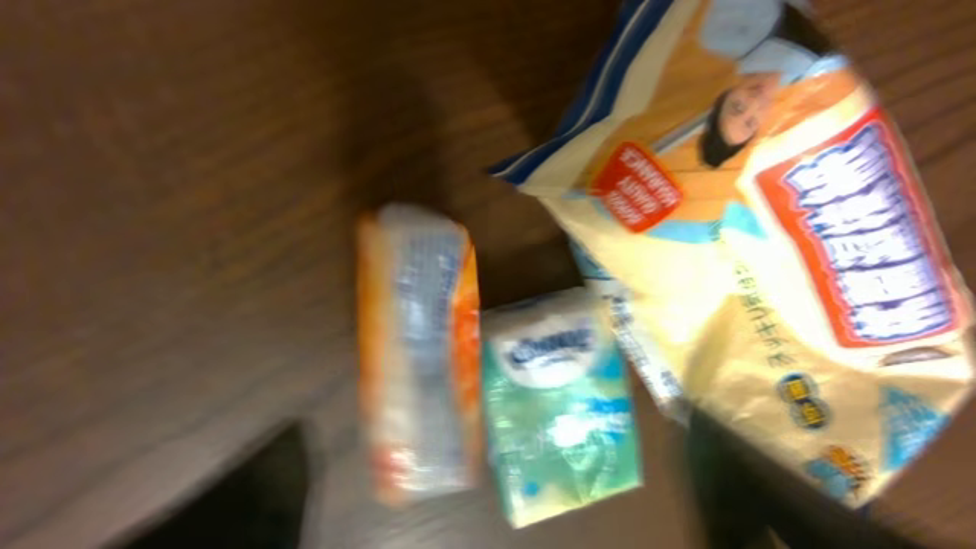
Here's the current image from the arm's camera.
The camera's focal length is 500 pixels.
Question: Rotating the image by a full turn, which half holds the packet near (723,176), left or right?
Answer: right

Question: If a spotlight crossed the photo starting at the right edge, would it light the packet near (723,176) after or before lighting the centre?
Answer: before

